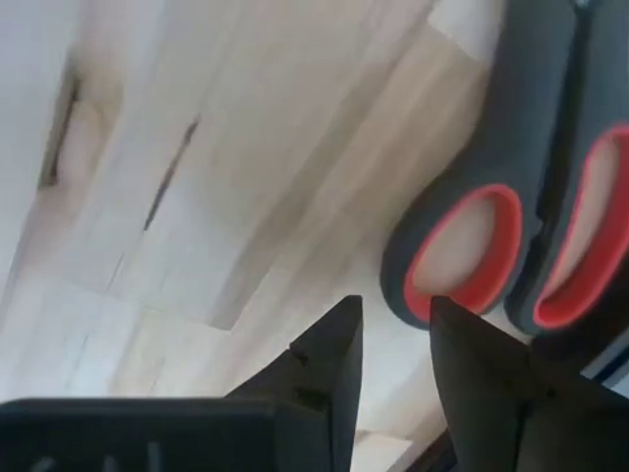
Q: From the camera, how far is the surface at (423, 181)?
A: It's about 10.4 centimeters away.
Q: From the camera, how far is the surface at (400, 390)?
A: It's about 14.2 centimeters away.
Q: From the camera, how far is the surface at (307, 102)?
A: It's about 9.1 centimeters away.
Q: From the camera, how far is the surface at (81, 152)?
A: It's about 9.0 centimeters away.
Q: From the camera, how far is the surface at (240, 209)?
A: It's about 10.1 centimeters away.
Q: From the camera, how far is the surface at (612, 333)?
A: It's about 12.1 centimeters away.
